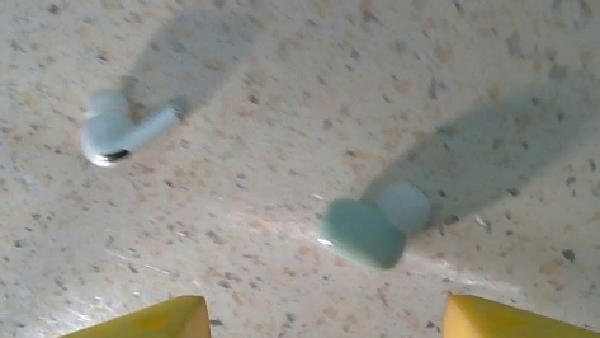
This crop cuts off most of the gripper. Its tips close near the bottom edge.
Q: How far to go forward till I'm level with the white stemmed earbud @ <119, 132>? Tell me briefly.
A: Something like 0.058 m.
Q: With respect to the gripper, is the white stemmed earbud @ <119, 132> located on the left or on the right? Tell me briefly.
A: Left, judging by the image.
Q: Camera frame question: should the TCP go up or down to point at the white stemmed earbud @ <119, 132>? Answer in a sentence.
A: Shift up, then it points at the white stemmed earbud @ <119, 132>.
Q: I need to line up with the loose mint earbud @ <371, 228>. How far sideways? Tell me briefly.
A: Looks like 0.011 m to the right.
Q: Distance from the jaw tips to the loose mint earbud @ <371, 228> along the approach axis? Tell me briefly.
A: Estimated 0.026 m.
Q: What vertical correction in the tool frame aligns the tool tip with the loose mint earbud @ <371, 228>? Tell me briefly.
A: Should be 0.002 m up.
